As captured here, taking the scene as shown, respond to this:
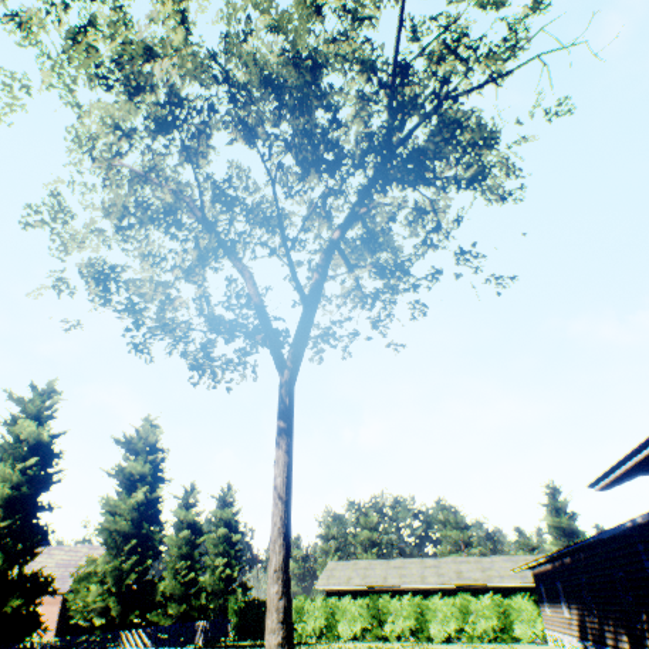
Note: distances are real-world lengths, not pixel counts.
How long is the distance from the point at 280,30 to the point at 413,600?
37047 millimetres

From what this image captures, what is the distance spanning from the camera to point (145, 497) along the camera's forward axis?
28.2 m

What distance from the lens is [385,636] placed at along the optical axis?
35209 mm

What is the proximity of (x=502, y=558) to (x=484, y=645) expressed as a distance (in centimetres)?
1234

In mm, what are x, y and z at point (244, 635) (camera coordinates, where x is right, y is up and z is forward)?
(-6353, -24255, 34369)

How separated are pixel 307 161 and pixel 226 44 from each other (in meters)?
4.44

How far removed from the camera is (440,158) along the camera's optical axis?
18.2 metres

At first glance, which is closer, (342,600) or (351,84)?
(351,84)

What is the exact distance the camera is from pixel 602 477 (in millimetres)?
8263

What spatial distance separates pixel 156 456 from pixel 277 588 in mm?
22020

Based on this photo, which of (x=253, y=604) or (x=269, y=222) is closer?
(x=269, y=222)

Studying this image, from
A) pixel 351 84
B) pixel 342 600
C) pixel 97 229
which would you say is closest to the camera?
pixel 351 84

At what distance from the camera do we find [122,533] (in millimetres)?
26632

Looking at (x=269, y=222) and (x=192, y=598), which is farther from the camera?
(x=192, y=598)

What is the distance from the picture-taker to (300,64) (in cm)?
1351

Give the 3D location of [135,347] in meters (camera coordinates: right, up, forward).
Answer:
(-6.75, -0.81, 15.54)

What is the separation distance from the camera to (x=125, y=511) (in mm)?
26191

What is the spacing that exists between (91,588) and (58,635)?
21697 mm

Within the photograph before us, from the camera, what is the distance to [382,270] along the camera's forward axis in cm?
1820

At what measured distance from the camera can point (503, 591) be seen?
35.4m

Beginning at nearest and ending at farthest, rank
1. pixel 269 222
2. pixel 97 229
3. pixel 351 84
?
pixel 351 84
pixel 269 222
pixel 97 229

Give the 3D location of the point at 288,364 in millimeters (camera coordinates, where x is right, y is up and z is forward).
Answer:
(-1158, -1220, 13799)

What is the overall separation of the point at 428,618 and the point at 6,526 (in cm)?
2807
